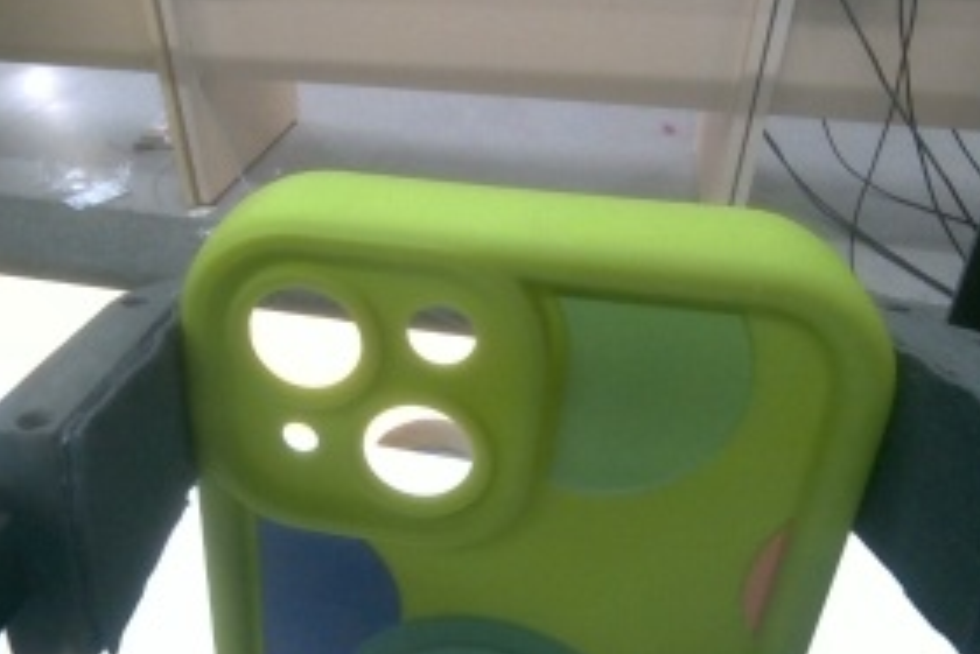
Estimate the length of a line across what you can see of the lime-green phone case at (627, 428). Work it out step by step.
True size ≈ 7.6 cm
Edge pixels: (197, 428), (880, 428)
Size in pixels = 880 - 197 = 683 px
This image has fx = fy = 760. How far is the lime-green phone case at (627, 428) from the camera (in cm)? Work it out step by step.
Depth = focal length · true size / size in pixels = 760 · 7.6 / 683 = 8.5 cm
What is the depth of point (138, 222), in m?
1.728
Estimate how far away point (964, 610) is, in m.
0.072
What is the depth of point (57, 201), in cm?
182.0
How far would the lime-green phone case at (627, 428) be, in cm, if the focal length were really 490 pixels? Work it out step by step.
Depth = focal length · true size / size in pixels = 490 · 7.6 / 683 = 5.5 cm
